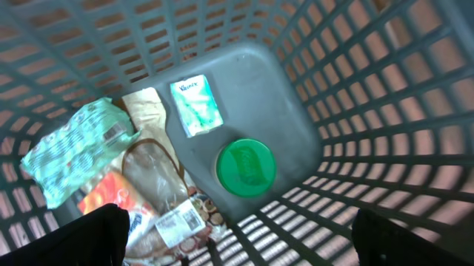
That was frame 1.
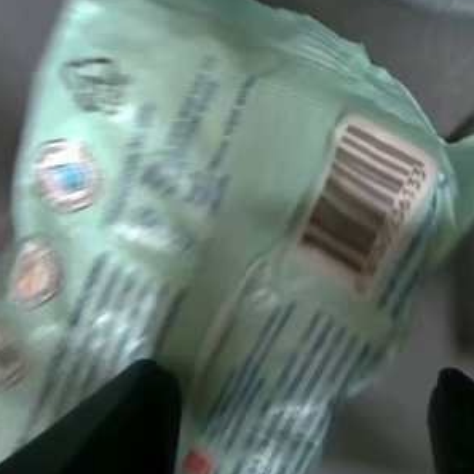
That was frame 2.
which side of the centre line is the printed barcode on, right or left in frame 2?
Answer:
right
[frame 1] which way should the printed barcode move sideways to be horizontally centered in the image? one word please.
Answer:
right
